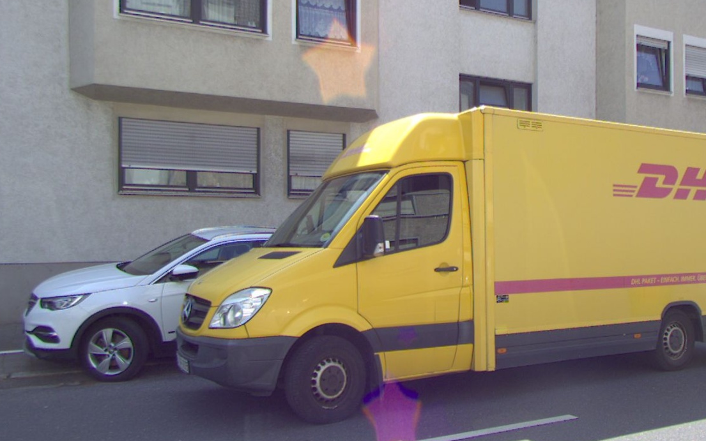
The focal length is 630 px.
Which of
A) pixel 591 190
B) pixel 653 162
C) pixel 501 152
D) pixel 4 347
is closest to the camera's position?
pixel 501 152

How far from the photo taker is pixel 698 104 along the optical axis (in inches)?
630

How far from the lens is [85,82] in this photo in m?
10.4

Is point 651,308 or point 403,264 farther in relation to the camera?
point 651,308

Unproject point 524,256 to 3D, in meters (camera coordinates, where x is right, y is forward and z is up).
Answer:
(1.67, 6.00, -0.34)

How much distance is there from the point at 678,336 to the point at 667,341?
0.23m

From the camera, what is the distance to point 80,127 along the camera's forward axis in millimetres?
10827

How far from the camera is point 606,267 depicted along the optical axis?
21.3ft

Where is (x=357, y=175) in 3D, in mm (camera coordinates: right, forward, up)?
(49, 5789, 399)

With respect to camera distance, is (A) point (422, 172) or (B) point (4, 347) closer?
(A) point (422, 172)

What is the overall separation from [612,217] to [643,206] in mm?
521

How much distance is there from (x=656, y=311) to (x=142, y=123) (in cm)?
873

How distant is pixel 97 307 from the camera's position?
6.95 metres

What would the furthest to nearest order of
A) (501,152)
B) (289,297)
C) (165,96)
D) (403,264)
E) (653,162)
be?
1. (165,96)
2. (653,162)
3. (501,152)
4. (403,264)
5. (289,297)

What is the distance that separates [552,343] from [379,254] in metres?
2.09

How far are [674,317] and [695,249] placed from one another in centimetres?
82

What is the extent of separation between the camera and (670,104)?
613 inches

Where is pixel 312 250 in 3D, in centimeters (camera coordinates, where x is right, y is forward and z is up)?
(-33, 526, -24)

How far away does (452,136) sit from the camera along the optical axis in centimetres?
593

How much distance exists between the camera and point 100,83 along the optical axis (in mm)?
10369

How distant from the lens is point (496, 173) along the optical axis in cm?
589

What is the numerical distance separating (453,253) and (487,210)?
1.72 feet

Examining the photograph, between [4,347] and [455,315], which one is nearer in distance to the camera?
[455,315]
